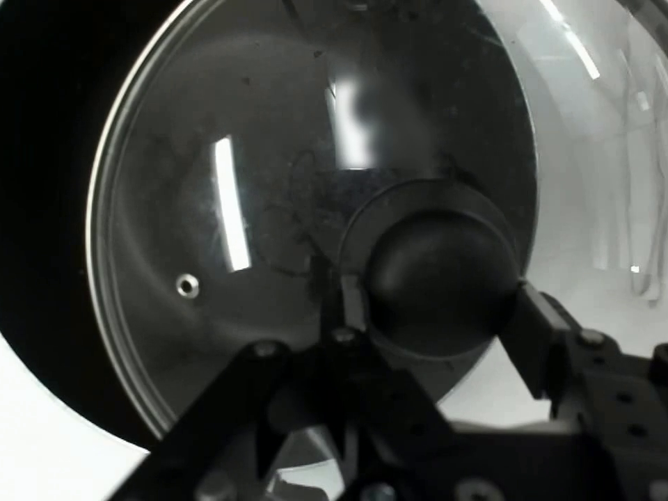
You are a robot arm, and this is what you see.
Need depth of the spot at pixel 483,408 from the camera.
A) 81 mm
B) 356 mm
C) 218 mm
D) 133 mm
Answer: B
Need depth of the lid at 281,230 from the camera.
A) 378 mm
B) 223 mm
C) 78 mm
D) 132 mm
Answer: B
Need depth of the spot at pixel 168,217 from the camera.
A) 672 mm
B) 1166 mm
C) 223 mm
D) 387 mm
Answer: C
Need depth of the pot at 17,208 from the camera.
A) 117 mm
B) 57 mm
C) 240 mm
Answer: C
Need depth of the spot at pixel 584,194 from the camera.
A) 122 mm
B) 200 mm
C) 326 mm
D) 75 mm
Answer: C
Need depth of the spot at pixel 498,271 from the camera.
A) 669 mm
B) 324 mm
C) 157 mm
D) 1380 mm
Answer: C
